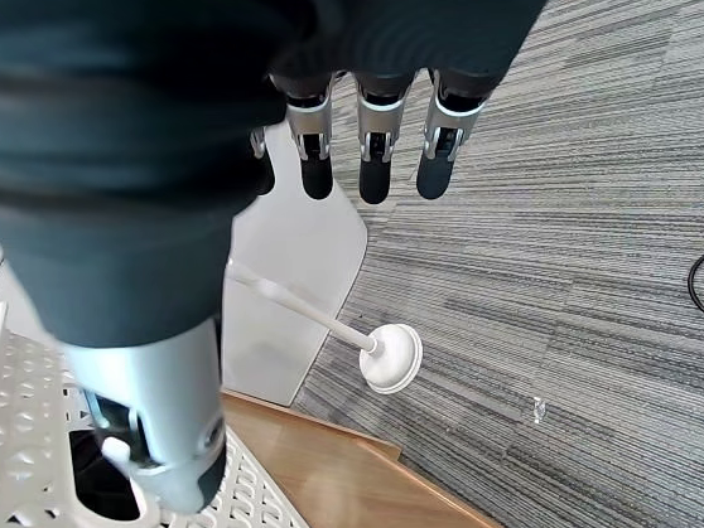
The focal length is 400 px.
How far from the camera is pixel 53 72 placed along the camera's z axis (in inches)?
1.69

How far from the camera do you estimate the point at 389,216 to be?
43.18 inches

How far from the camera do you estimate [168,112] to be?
48 mm

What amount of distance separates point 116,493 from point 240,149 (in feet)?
0.538

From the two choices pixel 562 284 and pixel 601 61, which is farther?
pixel 601 61

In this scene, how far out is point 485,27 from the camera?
71 mm

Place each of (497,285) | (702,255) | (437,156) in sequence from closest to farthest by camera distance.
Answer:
(437,156), (702,255), (497,285)

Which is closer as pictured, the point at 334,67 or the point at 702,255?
the point at 334,67

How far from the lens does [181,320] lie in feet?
0.197

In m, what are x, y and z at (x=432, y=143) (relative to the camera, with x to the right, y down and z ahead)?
(0.031, -0.046, 0.157)

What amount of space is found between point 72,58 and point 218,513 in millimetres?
164

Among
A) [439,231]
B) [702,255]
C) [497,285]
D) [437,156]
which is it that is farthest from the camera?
[439,231]

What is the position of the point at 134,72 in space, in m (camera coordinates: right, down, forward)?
(-0.023, -0.021, 0.045)

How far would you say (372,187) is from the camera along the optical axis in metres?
0.188

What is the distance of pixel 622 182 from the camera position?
2.219 feet

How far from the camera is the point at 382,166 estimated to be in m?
0.180

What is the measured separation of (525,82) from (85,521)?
3.595 ft

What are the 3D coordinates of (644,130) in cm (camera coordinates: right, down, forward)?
(48.9, -22.2, 69.7)

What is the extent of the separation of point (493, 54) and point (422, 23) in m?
0.019

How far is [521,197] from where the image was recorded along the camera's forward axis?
0.802 m

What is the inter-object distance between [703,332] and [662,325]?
0.042 metres

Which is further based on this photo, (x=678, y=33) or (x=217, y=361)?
(x=678, y=33)

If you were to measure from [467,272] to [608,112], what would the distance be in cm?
37.9
